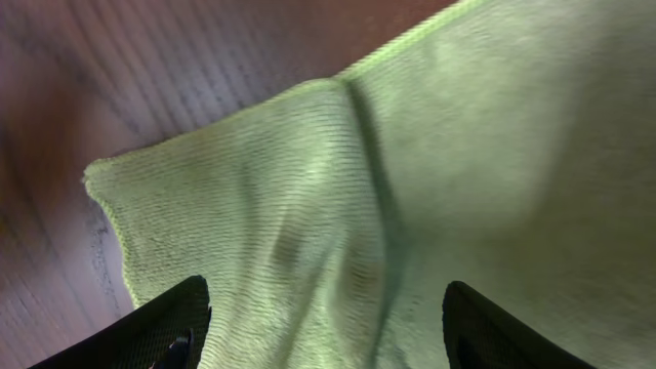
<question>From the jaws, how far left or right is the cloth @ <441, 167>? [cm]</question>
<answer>right: 4.6 centimetres</answer>
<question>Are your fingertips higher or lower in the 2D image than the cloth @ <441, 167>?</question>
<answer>lower</answer>
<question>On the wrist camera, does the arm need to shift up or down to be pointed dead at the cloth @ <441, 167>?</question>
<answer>up</answer>
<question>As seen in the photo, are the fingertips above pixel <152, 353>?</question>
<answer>yes</answer>
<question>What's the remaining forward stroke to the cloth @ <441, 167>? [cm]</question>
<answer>around 5.2 centimetres</answer>
